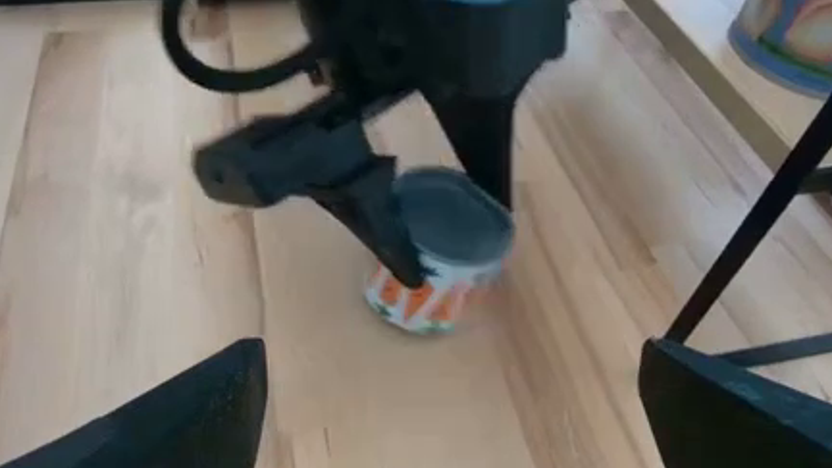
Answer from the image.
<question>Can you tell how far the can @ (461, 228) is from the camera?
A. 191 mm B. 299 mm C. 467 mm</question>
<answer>B. 299 mm</answer>
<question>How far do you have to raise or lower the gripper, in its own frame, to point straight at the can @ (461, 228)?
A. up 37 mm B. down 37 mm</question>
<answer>B. down 37 mm</answer>
